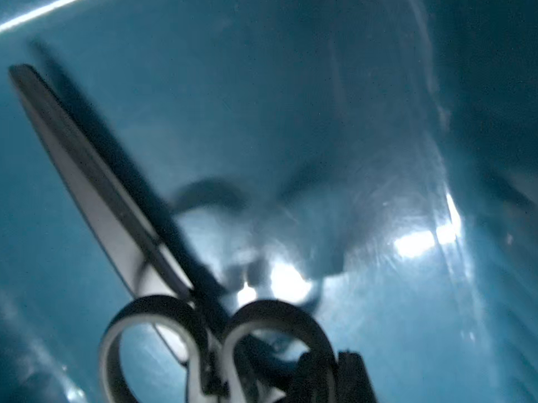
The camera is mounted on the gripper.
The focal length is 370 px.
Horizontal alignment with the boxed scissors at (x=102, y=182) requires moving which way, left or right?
Left

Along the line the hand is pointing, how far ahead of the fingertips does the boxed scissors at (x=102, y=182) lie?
2 cm

